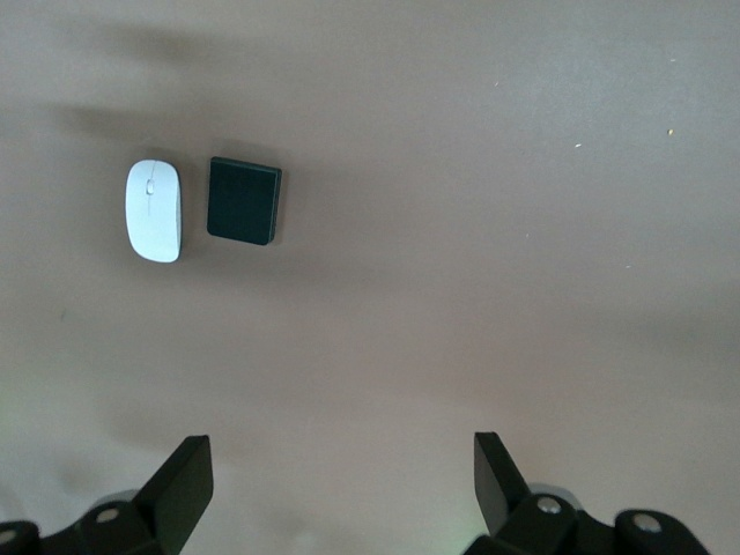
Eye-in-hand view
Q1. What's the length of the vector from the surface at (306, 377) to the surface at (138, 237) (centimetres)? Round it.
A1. Roughly 25 cm in a straight line.

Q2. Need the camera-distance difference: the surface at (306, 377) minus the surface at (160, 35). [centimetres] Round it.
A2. Close to 11 cm.

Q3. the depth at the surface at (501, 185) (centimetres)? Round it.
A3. Looks like 45 cm.

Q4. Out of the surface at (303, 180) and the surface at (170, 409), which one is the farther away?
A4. Looks like the surface at (170, 409).

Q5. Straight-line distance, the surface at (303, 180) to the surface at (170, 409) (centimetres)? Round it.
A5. 36 cm

